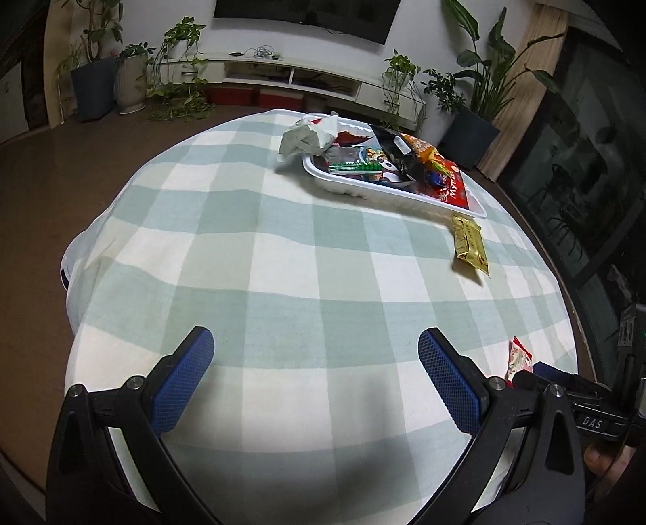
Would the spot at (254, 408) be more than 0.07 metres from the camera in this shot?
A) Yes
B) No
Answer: A
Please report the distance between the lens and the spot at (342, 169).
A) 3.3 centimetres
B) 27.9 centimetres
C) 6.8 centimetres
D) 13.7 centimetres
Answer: B
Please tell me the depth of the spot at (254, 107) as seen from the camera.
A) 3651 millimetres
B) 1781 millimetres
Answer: B
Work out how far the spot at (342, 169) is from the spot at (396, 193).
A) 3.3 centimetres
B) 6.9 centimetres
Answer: B
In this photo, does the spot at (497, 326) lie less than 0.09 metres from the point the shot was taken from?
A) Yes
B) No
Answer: B
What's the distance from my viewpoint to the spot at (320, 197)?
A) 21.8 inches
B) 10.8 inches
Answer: B
